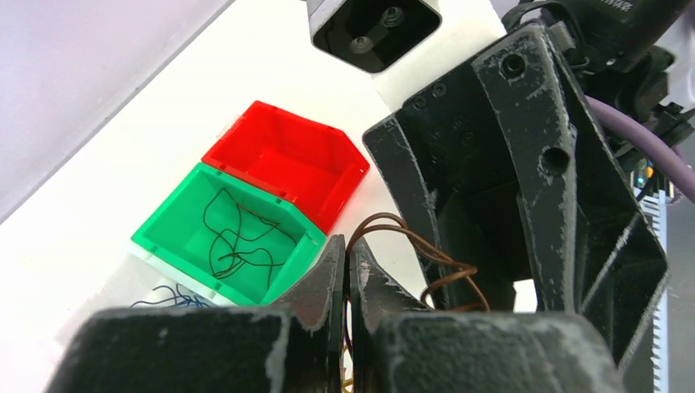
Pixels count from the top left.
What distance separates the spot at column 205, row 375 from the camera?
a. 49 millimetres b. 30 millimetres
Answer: b
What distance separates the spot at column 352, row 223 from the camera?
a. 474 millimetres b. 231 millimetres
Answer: a
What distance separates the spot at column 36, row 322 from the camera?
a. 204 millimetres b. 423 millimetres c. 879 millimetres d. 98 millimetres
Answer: b
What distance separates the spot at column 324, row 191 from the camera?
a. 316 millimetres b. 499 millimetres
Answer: b
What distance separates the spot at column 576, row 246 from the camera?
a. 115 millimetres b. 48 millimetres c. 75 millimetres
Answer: a
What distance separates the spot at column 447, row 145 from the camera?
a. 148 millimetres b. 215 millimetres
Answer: a
